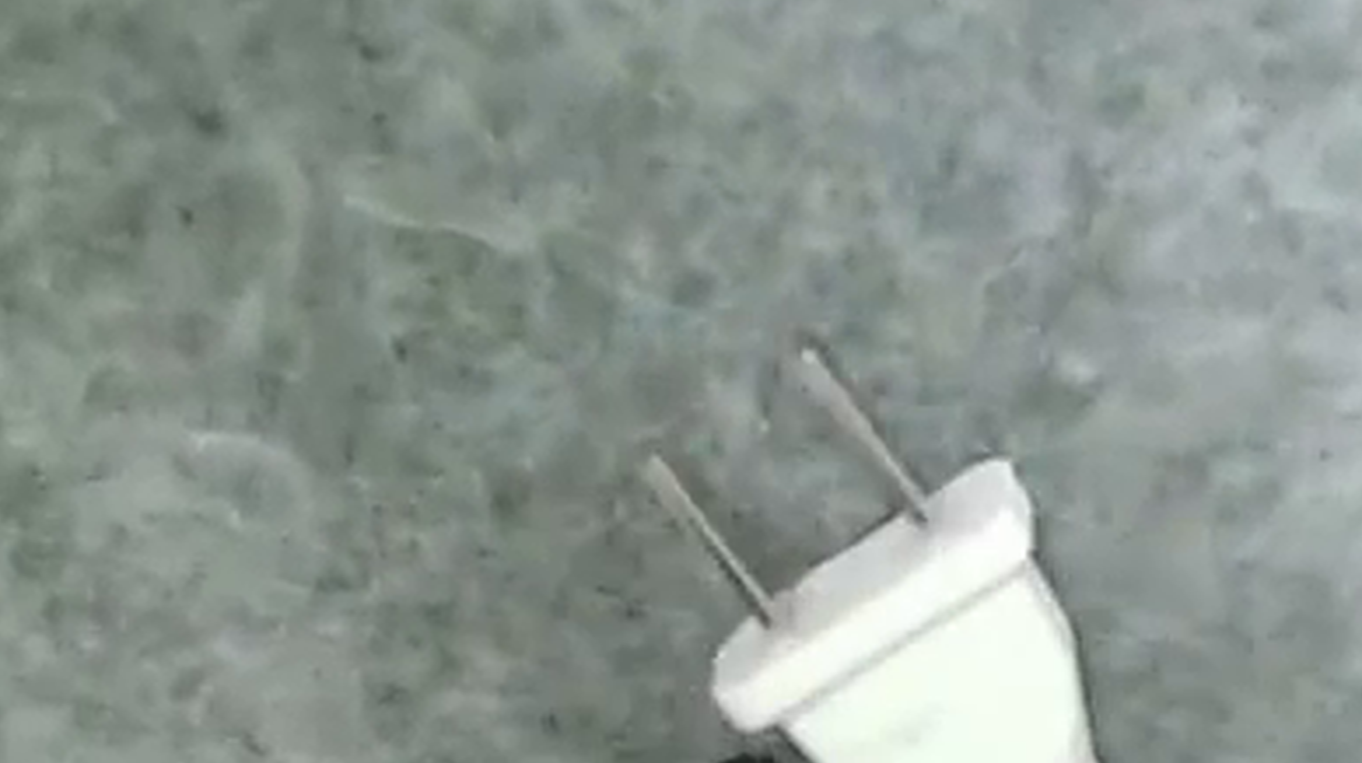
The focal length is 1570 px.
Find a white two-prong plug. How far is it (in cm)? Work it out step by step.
Location: (912, 663)
Opposite edges: (802, 747), (1073, 644)
Size in the image = sqrt((1073 - 802)^2 + (747 - 644)^2) = 290 px
Physical size ≈ 2.1 cm
Depth = focal length * physical size / size in the image = 1570 * 2.1 / 290 = 11.4 cm
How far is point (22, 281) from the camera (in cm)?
11.7
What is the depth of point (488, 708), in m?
0.123
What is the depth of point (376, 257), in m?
0.113
